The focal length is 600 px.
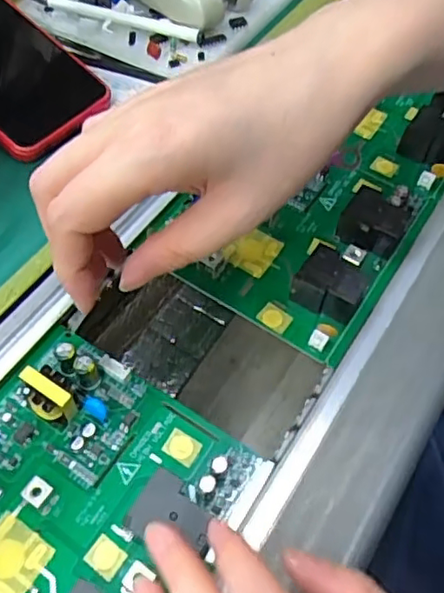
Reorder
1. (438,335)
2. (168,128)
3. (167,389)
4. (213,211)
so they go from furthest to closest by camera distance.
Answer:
(167,389) > (438,335) > (213,211) > (168,128)

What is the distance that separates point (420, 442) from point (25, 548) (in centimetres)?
17.2

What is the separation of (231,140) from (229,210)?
2.7 centimetres

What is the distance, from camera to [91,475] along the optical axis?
0.858 ft

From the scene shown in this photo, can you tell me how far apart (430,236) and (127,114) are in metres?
0.199

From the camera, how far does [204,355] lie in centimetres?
40.5

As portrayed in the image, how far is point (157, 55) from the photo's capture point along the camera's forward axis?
387 mm

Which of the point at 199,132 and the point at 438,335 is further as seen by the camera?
the point at 438,335

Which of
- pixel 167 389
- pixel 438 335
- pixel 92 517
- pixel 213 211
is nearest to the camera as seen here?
pixel 213 211

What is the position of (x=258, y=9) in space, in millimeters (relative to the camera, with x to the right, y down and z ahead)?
(25, -199, 412)

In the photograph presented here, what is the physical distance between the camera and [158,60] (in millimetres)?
385

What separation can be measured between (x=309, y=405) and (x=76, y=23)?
0.982ft

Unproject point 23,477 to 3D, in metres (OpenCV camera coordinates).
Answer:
(-0.086, 0.078, 0.258)

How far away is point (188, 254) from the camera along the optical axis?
0.221 metres

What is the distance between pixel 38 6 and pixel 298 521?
0.372 meters

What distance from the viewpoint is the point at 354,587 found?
20.4 cm

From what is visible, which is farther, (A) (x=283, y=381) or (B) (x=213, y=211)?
(A) (x=283, y=381)

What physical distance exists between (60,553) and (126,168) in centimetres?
15.8

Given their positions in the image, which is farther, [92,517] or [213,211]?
[92,517]

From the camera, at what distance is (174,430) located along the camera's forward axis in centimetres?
27.4

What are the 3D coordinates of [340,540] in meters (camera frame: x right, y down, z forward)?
(0.046, 0.095, 0.243)

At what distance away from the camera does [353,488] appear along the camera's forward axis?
255 mm

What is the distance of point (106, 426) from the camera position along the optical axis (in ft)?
0.895
